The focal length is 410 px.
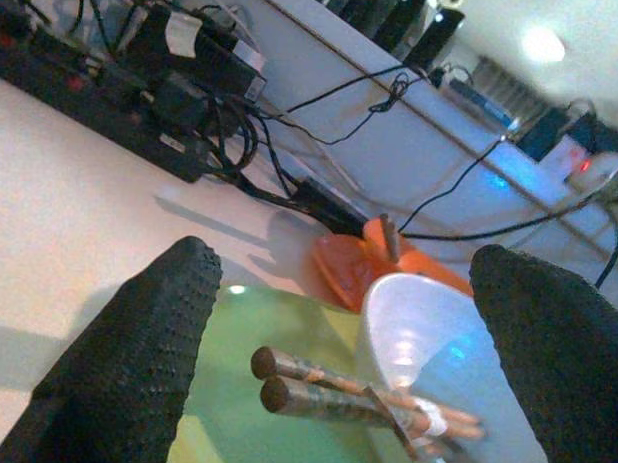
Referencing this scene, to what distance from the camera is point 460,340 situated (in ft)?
0.87

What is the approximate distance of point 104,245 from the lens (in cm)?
23.0

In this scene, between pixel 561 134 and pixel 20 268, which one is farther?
pixel 561 134

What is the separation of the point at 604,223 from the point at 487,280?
1.772 ft

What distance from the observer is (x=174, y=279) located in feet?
0.25

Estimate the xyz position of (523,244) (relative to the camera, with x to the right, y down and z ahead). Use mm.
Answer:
(290, 18, 543)

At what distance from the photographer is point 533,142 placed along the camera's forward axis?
585mm

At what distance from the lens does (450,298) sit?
0.900 feet

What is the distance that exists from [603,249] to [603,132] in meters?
0.17

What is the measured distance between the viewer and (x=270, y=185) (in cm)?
54.2

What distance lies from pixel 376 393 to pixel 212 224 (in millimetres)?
243

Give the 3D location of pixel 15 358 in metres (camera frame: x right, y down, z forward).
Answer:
(-0.106, 0.046, 0.146)

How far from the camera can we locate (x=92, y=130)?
34.9cm

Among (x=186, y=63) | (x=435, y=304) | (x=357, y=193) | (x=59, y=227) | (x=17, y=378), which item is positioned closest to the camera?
(x=17, y=378)

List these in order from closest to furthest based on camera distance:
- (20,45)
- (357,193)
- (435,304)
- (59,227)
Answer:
(59,227), (435,304), (20,45), (357,193)

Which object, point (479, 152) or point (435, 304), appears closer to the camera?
point (435, 304)

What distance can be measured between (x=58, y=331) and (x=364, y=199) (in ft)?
1.54

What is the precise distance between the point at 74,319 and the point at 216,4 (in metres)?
0.57

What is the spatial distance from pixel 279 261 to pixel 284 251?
0.03 meters

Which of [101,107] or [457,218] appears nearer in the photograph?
[101,107]

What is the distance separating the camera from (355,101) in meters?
0.58

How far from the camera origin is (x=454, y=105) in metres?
0.54

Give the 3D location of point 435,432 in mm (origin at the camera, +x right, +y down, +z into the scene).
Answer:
(54, 86, 171)
